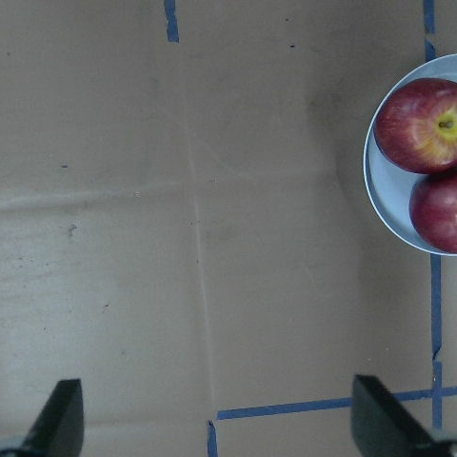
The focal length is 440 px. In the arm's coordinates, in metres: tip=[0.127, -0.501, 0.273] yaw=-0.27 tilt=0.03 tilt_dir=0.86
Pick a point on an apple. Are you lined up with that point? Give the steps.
Apple: at (428, 124)
Going straight down, the gripper lands at: (192, 267)
Offset right in the image ≈ 0.187 m
Offset up in the image ≈ 0.123 m
Image right, in the arm's axes = (cos(yaw), sin(yaw)) = (cos(-0.27), sin(-0.27)) = (0.964, -0.267)
Image up, in the arm's axes = (-sin(yaw), cos(yaw)) = (0.267, 0.964)
Move = offset right × image right + offset up × image up = 0.187 × (0.964, -0.267) + 0.123 × (0.267, 0.964) = (0.213, 0.069) m
Goal = tip + move = (0.127, -0.501) + (0.213, 0.069) = (0.340, -0.432) m
Distance to move = √(0.213² + 0.069²) = 0.224 m
Lined up (within 0.02 m)? 0.224 ≥ 0.02, so no
